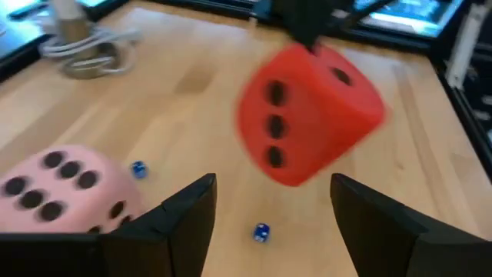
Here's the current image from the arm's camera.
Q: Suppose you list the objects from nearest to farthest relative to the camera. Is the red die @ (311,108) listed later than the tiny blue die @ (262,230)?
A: no
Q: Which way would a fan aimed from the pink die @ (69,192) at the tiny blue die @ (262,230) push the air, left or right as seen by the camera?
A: right
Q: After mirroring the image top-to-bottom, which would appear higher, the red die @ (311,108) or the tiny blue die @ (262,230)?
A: the tiny blue die
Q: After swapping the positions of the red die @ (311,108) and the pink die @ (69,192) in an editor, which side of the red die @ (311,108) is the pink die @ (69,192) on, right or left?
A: right
